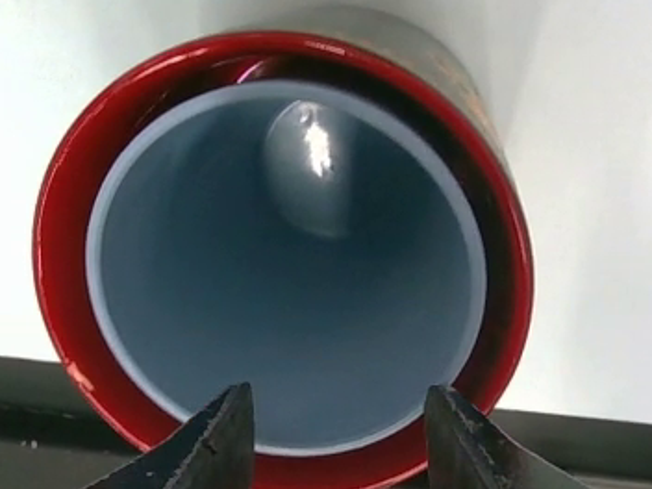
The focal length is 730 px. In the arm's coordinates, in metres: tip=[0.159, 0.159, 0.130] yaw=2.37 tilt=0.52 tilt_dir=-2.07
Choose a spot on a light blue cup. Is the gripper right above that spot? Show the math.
Light blue cup: at (284, 297)
Going straight down, the gripper lands at: (361, 337)
Offset right in the image: about -0.025 m
Offset up in the image: about 0.000 m
Image right, in the arm's axes = (cos(yaw), sin(yaw)) = (cos(2.37), sin(2.37)) = (-0.717, 0.697)
Image up, in the arm's axes = (-sin(yaw), cos(yaw)) = (-0.697, -0.717)
Move = offset right * image right + offset up * image up = -0.025 * (-0.717, 0.697) + 0.000 * (-0.697, -0.717) = (0.018, -0.017) m
New position = tip + move = (0.159, 0.159) + (0.018, -0.017) = (0.177, 0.142) m
Length of the move = sqrt(0.018^2 + (-0.017)^2) = 0.025 m
Lined up (within 0.02 m)? 0.025 >= 0.02, so no
